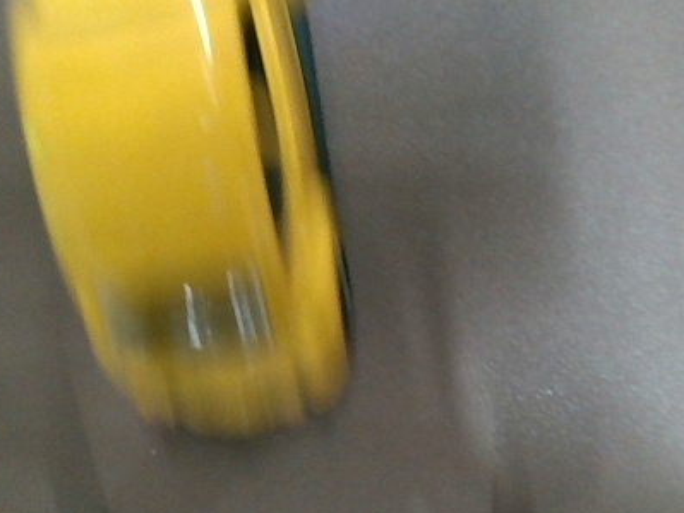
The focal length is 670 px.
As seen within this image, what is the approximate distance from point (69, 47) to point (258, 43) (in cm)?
2.6

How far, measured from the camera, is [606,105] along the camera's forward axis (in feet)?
0.400

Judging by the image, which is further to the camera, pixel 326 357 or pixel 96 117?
pixel 326 357

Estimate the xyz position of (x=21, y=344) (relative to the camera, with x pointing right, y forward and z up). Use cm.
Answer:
(-6.8, 14.1, -1.9)

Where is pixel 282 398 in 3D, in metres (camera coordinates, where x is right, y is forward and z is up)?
(-0.010, 0.114, -0.025)

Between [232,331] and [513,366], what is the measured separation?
5.6 cm

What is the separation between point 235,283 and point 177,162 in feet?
0.064

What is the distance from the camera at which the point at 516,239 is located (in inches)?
4.95

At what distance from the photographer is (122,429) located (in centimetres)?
13.9

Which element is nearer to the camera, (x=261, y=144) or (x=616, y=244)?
(x=261, y=144)

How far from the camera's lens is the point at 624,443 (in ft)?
0.408

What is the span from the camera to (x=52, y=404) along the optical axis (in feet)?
0.462

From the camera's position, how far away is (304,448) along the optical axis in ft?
0.437

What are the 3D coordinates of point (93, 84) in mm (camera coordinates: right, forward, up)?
(-34, 93, 23)

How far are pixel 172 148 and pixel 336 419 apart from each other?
0.065 m

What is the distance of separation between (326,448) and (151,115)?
0.243 ft

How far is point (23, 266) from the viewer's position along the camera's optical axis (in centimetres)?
14.0

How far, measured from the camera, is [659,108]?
0.121 metres

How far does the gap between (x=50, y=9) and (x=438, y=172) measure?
0.226 feet

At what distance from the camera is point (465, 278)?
0.418 ft

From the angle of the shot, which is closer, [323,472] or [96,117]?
[96,117]
